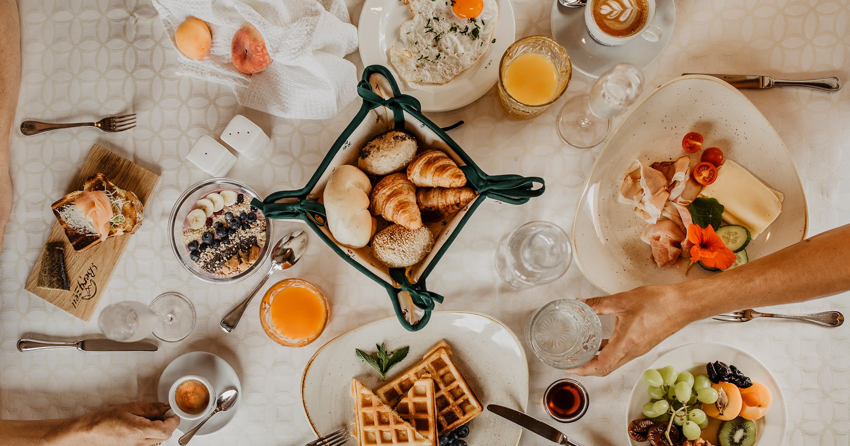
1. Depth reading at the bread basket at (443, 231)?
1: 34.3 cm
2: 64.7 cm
2
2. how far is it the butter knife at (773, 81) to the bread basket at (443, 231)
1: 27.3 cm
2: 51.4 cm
2
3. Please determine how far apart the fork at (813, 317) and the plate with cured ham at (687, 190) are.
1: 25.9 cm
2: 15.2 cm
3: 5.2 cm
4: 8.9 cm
1
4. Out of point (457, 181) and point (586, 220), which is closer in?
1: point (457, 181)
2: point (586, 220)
1
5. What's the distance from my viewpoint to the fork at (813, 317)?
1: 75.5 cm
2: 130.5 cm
1
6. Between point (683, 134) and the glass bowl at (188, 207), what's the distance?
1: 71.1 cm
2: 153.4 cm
1
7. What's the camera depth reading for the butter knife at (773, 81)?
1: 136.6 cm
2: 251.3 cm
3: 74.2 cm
3
